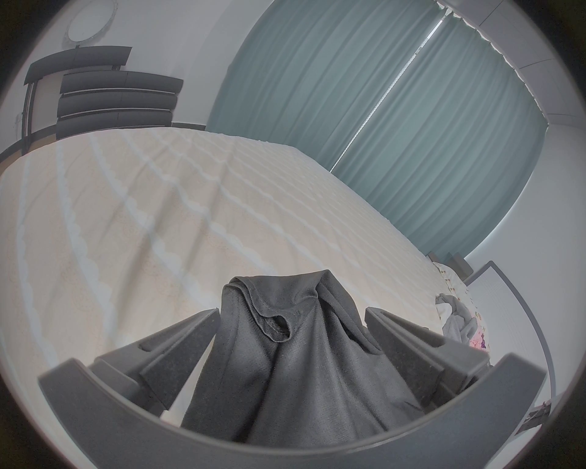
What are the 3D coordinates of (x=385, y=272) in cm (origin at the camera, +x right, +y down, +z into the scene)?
(23.6, 9.7, 36.3)

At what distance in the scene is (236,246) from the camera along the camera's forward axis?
7.31 inches

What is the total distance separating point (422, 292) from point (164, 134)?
0.901 metres

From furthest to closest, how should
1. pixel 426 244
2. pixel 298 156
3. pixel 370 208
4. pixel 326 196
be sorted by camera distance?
pixel 426 244 > pixel 370 208 > pixel 298 156 > pixel 326 196

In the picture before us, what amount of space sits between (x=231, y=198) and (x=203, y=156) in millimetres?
158

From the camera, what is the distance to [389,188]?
1.230 metres

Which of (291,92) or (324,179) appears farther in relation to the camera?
(291,92)

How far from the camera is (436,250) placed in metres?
1.267

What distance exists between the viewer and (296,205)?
356mm

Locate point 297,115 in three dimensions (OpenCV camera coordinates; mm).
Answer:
(44, -1088, 1242)

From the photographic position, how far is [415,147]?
3.273 feet

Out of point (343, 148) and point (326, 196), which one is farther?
point (343, 148)

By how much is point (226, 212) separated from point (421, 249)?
179.2 centimetres

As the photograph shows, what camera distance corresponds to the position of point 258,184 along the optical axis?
33.2cm

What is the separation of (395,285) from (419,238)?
136.5 centimetres

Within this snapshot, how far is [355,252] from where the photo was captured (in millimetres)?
346

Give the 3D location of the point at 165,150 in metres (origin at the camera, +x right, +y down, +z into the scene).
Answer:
(-0.256, -0.169, 0.243)

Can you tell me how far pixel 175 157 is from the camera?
0.802 ft

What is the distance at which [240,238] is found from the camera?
0.199 m

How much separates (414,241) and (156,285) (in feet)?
5.873

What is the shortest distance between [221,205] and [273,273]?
0.127 meters

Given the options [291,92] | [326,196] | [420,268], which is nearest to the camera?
[326,196]

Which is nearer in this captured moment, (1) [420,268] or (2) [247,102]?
(1) [420,268]
